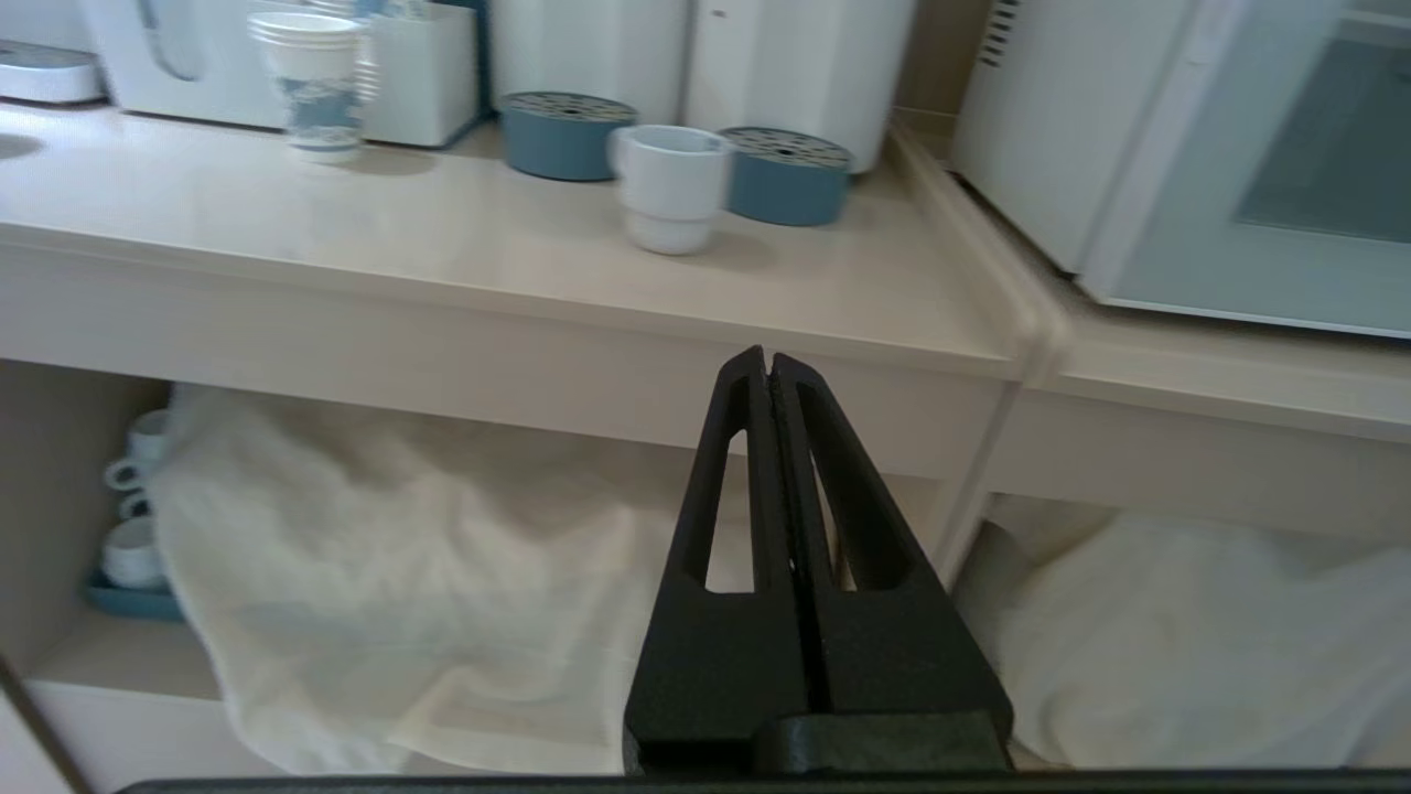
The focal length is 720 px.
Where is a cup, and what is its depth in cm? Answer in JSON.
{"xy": [668, 161], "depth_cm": 46.5}
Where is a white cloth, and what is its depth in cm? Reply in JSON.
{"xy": [413, 555], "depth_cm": 69.9}
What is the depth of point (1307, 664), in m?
0.702
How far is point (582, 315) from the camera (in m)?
0.439
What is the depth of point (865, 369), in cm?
45.1
